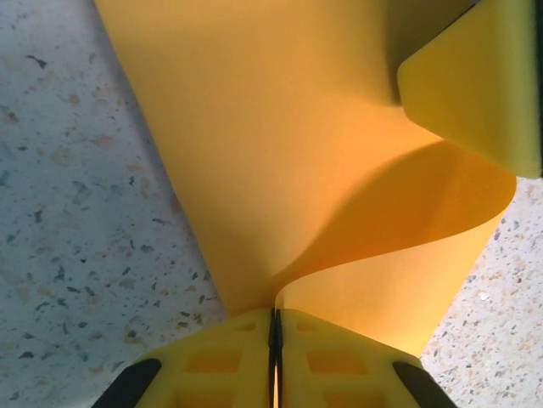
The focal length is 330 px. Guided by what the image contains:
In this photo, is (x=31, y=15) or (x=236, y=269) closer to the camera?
(x=31, y=15)

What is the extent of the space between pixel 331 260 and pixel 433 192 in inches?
1.49

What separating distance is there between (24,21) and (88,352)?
7.5 centimetres

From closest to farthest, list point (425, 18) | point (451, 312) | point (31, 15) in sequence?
point (31, 15)
point (425, 18)
point (451, 312)

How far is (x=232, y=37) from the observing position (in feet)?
0.234

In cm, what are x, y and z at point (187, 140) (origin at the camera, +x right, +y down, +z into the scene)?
(-1.9, -1.4, 7.5)

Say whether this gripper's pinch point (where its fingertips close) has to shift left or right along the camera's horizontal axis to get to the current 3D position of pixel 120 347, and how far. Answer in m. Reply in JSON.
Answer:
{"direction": "left", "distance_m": 0.040}

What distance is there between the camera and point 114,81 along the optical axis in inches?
2.80

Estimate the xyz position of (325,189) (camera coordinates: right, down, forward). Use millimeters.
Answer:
(14, -4, 88)

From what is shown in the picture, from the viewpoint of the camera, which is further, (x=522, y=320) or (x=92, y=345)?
(x=522, y=320)

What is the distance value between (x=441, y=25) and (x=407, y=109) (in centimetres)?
2.5

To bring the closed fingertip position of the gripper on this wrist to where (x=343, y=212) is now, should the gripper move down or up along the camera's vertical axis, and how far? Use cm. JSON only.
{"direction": "up", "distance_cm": 3.2}

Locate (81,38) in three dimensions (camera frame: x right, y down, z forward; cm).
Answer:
(-3.9, -3.4, 6.7)

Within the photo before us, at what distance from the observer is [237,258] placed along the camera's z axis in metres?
0.086

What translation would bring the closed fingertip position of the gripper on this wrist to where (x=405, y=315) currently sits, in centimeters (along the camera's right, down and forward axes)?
(4.2, 0.1, 1.1)

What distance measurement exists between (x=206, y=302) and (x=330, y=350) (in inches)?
1.47

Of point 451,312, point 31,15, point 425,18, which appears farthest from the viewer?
point 451,312

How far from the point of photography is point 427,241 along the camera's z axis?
10.1 cm

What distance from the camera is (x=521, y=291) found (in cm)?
13.5

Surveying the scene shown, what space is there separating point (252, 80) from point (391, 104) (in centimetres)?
3.9

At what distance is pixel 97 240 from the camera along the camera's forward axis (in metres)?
0.077

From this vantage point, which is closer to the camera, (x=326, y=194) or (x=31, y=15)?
(x=31, y=15)

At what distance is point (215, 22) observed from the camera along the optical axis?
0.228 ft

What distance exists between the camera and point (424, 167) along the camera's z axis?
0.097 m

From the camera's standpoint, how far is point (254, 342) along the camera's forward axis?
6.9 cm

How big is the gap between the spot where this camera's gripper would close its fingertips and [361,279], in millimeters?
28

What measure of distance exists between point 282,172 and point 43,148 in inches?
2.09
